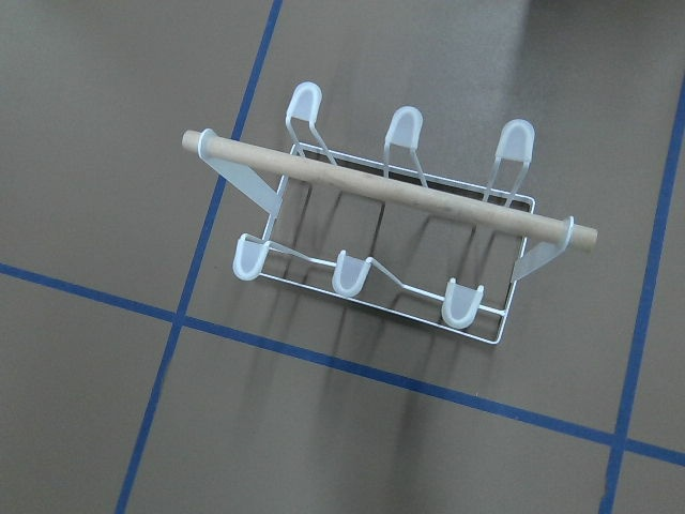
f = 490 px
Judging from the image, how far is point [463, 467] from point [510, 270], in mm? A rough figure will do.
172
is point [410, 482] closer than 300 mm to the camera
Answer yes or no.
No
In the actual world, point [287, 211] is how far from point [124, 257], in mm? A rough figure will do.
172
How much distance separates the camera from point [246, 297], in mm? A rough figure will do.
468
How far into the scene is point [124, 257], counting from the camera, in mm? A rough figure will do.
494
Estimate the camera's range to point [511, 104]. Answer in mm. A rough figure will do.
459
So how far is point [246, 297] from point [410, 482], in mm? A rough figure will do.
218
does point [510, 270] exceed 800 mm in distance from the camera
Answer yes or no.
No
